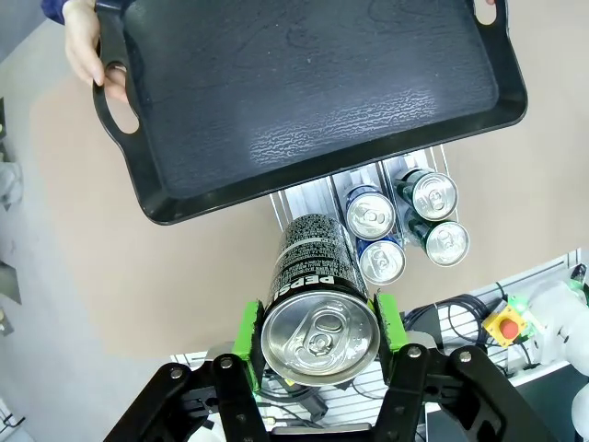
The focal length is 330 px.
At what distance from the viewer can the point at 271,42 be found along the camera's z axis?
0.290 meters

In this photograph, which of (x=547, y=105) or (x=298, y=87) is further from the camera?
(x=547, y=105)

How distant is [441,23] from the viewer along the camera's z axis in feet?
0.866

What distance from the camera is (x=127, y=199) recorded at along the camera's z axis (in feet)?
1.758

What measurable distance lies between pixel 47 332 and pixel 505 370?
2565 millimetres

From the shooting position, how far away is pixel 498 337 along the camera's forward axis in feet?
1.891

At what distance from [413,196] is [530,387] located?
0.684m

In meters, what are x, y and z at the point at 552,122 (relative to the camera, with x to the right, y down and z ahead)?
(0.431, -0.171, 0.413)

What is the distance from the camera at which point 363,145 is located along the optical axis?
302 millimetres

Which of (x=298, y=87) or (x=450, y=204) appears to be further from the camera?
(x=450, y=204)

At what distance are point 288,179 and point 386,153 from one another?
0.092 m

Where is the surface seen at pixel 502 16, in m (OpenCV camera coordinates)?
(0.199, -0.199, 0.226)

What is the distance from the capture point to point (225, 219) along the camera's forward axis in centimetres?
51.9

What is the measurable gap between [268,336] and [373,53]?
0.888 ft

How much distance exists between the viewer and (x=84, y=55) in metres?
0.261

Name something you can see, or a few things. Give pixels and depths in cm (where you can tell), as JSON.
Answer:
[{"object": "can", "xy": [311, 261], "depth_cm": 15.3}, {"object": "rack", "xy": [294, 195]}]

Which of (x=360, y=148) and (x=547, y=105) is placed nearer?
(x=360, y=148)

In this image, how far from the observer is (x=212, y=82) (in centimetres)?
30.5
